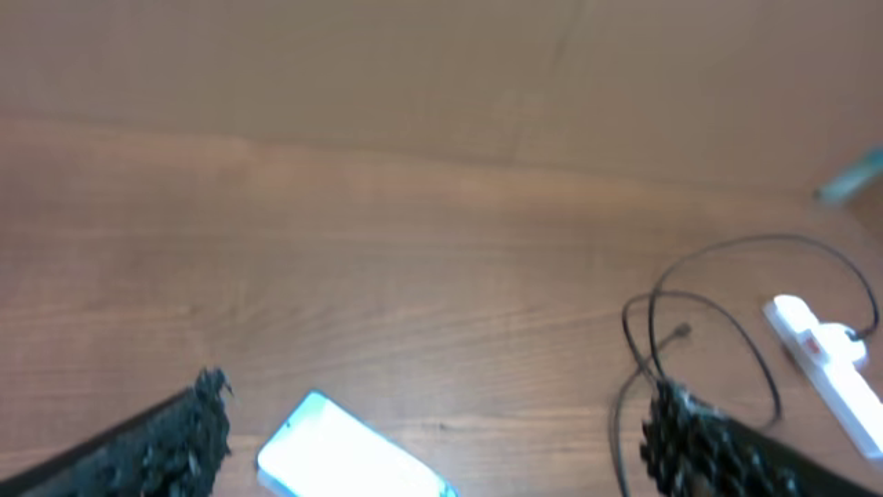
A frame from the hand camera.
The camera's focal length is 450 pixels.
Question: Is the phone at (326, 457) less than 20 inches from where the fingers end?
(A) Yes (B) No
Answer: A

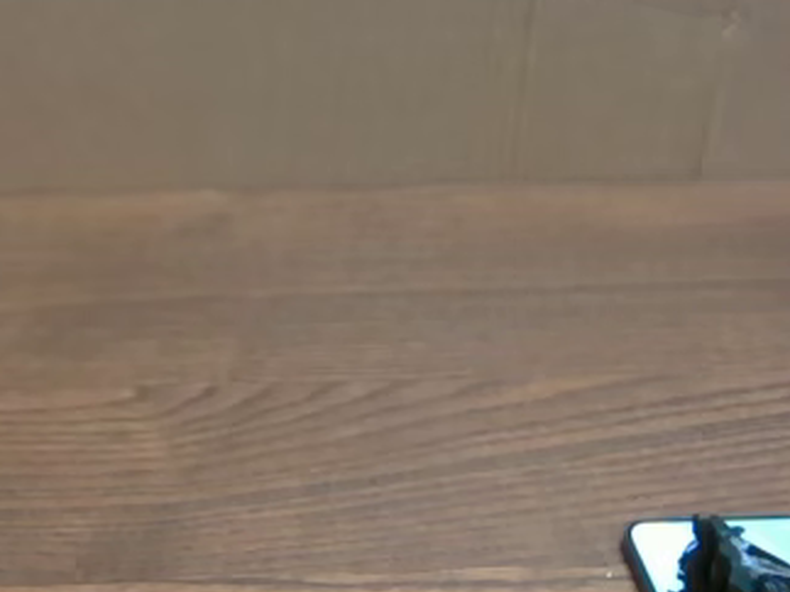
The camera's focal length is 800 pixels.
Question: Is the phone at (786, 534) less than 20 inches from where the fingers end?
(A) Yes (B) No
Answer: A

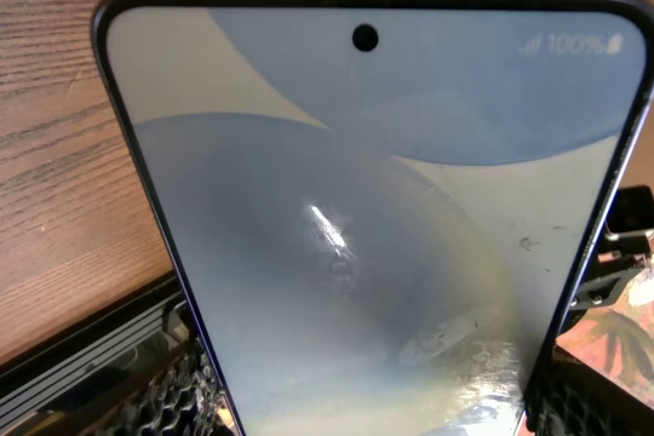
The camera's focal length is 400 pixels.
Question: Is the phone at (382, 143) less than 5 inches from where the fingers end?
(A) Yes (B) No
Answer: A

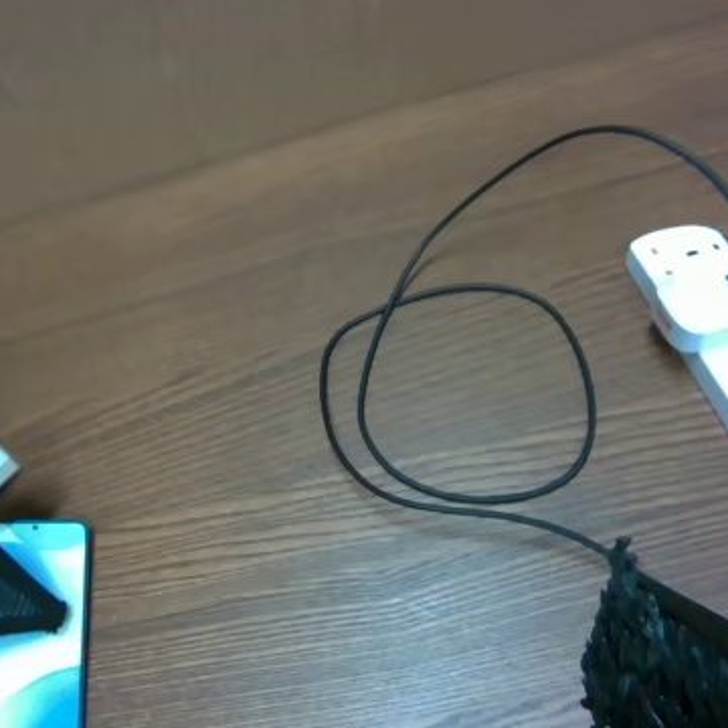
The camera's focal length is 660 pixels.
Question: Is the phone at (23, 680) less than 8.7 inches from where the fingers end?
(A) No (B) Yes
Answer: A

